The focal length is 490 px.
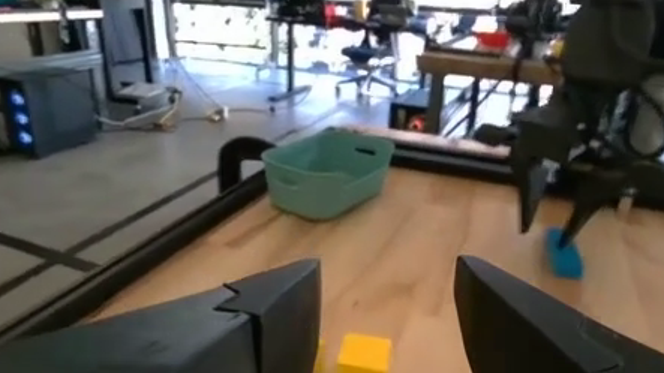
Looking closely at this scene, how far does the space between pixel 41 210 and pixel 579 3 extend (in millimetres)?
2612

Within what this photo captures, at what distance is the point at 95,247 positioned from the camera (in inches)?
82.36

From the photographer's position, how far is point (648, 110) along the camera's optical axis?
0.389 metres

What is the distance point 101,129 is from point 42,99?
0.585 m

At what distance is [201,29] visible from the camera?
4809mm

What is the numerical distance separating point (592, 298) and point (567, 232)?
0.066 metres

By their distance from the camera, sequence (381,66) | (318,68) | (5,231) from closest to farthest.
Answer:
(5,231)
(381,66)
(318,68)

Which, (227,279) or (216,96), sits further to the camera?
(216,96)

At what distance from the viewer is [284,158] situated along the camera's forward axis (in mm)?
590

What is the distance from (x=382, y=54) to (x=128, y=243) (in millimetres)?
2829

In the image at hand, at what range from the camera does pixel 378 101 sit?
4372 millimetres

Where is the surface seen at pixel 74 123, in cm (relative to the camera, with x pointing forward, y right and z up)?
(328.7, -172.8, 42.1)

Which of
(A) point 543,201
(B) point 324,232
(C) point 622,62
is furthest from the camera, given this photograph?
(A) point 543,201

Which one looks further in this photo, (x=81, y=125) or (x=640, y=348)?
(x=81, y=125)

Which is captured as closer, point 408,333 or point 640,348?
point 640,348

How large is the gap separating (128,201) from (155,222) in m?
0.310

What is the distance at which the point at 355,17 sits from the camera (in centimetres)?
404.2

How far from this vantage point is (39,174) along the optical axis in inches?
111.15

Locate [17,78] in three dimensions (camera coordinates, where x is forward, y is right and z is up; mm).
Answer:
(2919, -1872, 641)

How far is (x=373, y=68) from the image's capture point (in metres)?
4.317

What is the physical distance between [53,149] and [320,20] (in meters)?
2.297

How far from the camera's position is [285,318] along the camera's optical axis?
0.256 feet

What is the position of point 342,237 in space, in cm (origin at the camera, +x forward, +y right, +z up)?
(49.8, 1.1, -5.2)
